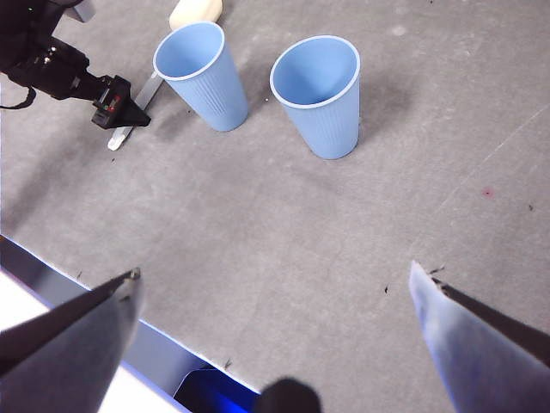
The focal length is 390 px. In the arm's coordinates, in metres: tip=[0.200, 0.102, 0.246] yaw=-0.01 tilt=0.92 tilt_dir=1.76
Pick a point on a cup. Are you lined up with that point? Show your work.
Cup: pixel (193, 60)
Going straight down, the gripper lands at: (346, 370)
Gap right in the image: about -0.143 m
Gap up in the image: about 0.325 m
Image right, in the arm's axes = (cos(yaw), sin(yaw)) = (cos(-0.01), sin(-0.01)) = (1.000, -0.010)
Image up, in the arm's axes = (-sin(yaw), cos(yaw)) = (0.010, 1.000)
Move = gap right * image right + gap up * image up = -0.143 * (1.000, -0.010) + 0.325 * (0.010, 1.000) = (-0.140, 0.326) m
Target = tip + move = (0.200, 0.102) + (-0.140, 0.326) = (0.060, 0.428) m
Length of the move = sqrt((-0.140)^2 + 0.326^2) = 0.355 m
Lined up (within 0.02 m)? 0.355 >= 0.02, so no
